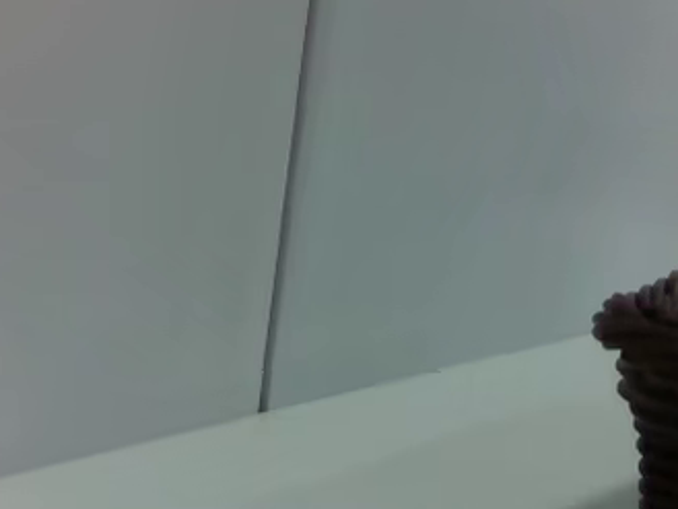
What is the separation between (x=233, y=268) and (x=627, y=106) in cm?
31.1

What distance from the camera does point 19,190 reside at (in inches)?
19.60

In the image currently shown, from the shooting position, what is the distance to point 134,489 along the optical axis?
1.790 feet

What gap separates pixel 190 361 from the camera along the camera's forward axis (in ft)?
1.951

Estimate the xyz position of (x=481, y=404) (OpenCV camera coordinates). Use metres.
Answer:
(0.080, 0.085, 0.710)

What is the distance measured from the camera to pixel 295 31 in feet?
1.909

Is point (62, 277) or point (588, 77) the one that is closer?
point (62, 277)

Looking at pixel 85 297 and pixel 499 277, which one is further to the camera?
pixel 499 277

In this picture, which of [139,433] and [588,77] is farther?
[588,77]

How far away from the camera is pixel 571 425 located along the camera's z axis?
0.700 metres

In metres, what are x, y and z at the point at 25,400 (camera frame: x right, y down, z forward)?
(-0.135, 0.063, 0.530)

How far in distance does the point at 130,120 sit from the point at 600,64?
0.335 metres

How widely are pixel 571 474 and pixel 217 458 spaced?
179 millimetres

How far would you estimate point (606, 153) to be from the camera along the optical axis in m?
0.791

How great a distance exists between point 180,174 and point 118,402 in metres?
0.109

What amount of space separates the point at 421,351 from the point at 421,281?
0.046 m

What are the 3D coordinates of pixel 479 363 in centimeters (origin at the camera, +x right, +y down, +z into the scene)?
(8.5, 6.7, 77.0)

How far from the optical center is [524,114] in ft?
2.364

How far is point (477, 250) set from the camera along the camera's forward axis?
730 mm

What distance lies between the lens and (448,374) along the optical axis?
0.747 m

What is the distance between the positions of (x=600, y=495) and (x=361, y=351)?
0.146 metres
